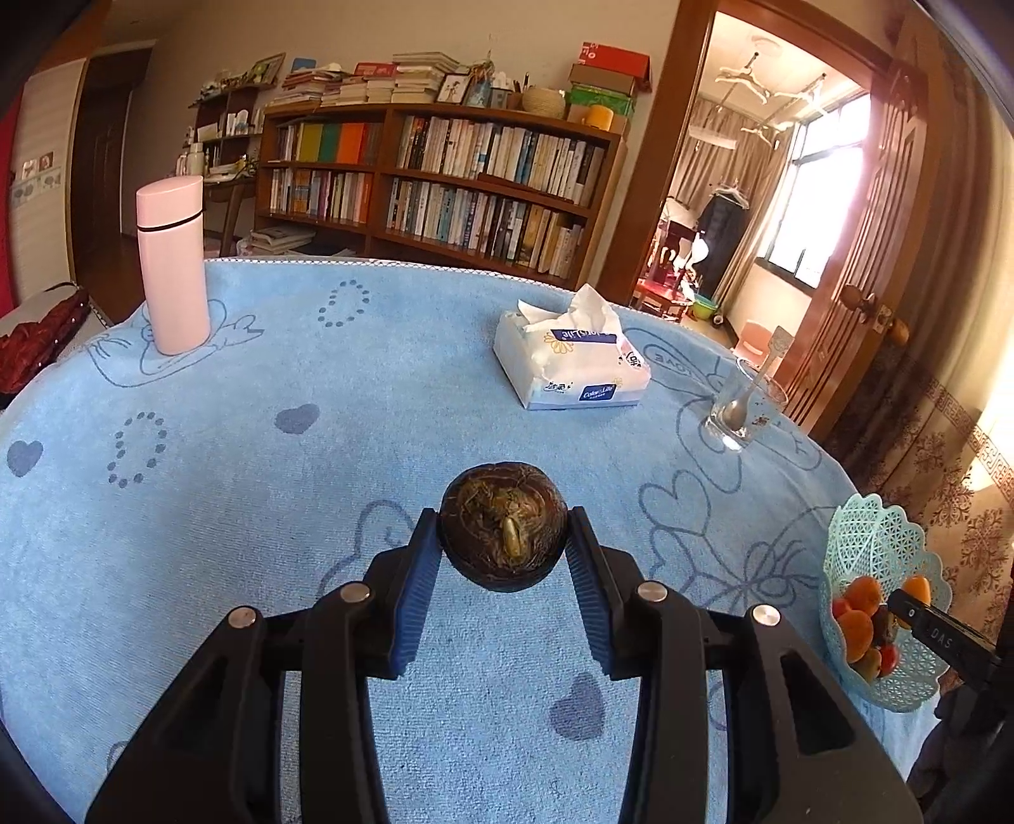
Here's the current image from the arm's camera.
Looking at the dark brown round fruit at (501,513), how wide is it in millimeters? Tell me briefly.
Looks like 36 mm.

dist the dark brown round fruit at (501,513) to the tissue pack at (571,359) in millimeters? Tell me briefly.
227 mm or so.

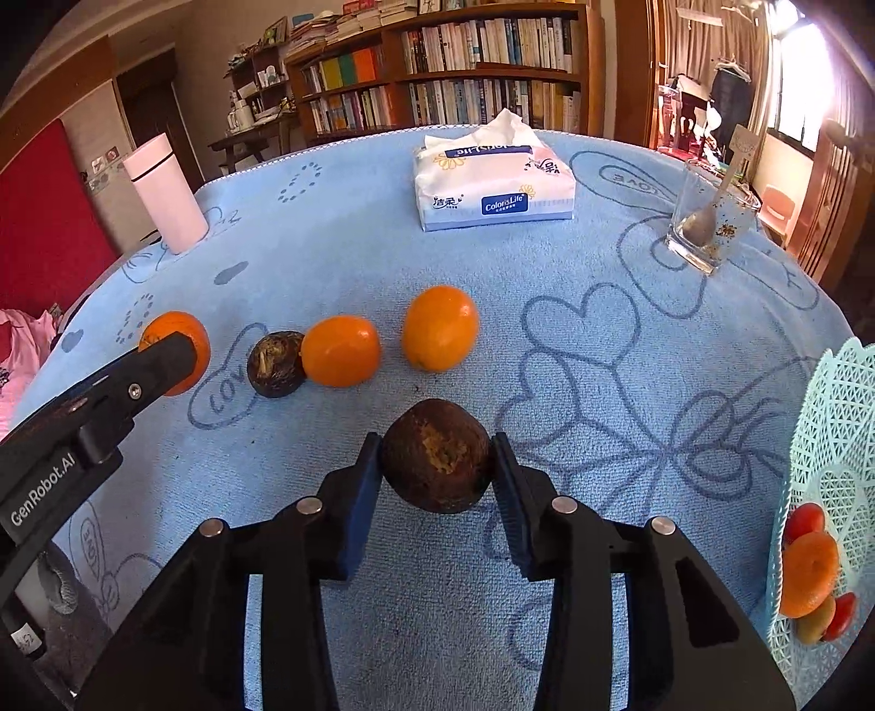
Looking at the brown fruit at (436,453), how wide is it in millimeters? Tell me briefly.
Looks like 39 mm.

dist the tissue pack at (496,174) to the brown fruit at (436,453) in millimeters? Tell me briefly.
209 mm or so.

